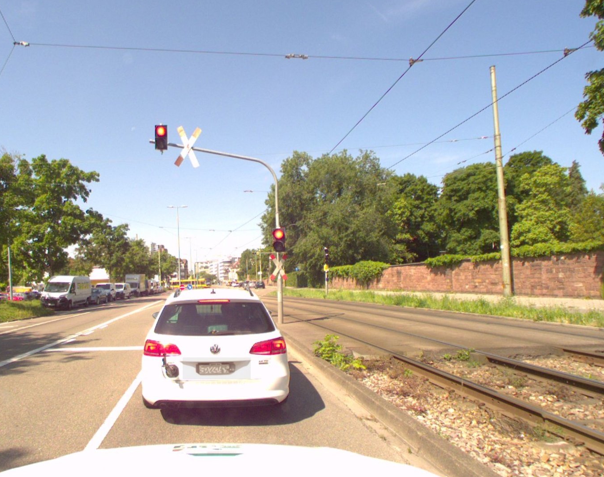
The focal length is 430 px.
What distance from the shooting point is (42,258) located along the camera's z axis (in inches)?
1267

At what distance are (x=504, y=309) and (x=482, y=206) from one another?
73427 mm

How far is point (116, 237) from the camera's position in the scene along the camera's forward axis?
51.7 metres

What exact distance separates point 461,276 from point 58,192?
1137 inches

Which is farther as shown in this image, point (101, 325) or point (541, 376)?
point (101, 325)

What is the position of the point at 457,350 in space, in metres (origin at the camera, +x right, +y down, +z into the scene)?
(2.66, 2.01, 8.45)

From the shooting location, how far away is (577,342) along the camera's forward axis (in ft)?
30.5

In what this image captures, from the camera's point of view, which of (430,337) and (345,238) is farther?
(345,238)

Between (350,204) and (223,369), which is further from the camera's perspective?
(350,204)

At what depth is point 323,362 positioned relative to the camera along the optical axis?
24.0 ft

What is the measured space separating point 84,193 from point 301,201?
3206 centimetres

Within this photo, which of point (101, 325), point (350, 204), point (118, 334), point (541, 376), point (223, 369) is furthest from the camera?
point (350, 204)

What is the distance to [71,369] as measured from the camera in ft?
22.5

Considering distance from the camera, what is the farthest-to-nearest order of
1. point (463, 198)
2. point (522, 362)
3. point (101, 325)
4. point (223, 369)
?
1. point (463, 198)
2. point (101, 325)
3. point (522, 362)
4. point (223, 369)

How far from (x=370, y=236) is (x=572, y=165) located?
53164 millimetres

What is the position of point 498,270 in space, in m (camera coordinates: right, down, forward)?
(9.38, 1.72, 24.55)

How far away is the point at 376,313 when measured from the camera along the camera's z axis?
1695 centimetres

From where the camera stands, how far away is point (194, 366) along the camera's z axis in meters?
4.42

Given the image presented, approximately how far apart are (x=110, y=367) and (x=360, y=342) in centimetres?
516

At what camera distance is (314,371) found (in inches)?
287

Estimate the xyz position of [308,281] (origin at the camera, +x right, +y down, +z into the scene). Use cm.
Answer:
(30, 607, 6252)

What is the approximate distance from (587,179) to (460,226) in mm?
20376

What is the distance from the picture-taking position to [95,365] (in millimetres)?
7269
